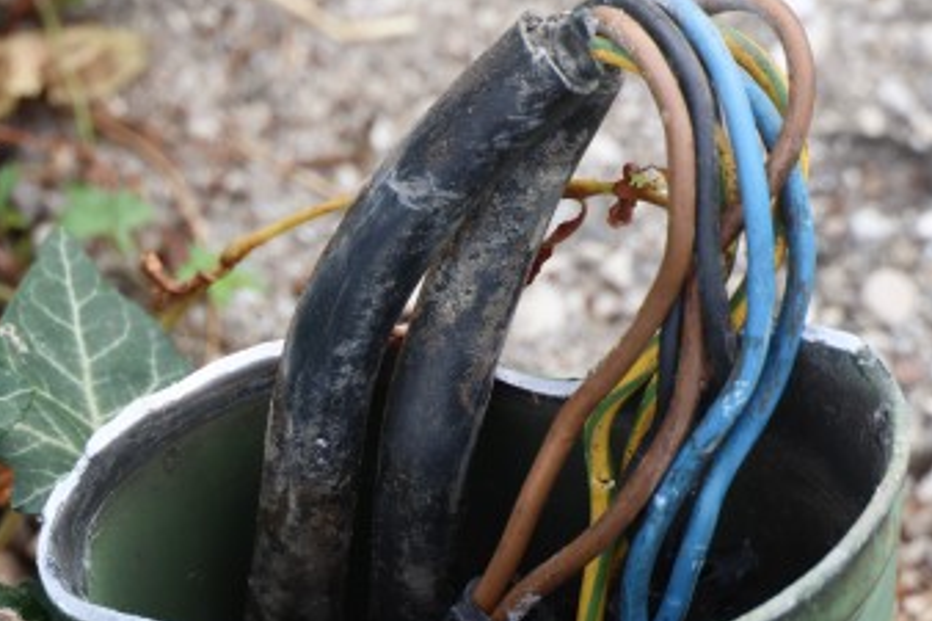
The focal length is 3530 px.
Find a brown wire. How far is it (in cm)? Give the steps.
Pixel: (638, 321)
Opposite edges: (494, 608), (665, 62)
Apparent size = sqrt((665 - 494)^2 + (608 - 62)^2) = 572 px
Physical size: about 9.6 cm
Distance from the camera = focal length * physical size / apparent size = 3530 * 9.6 / 572 = 59.2 cm
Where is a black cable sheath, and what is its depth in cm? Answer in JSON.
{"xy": [365, 332], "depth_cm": 62.1}
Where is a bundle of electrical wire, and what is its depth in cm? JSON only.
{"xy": [461, 327], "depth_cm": 62.5}
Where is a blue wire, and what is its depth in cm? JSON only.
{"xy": [754, 321], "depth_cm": 58.9}
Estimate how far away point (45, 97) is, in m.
0.998
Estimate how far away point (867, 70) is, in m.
0.965
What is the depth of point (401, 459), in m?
0.639
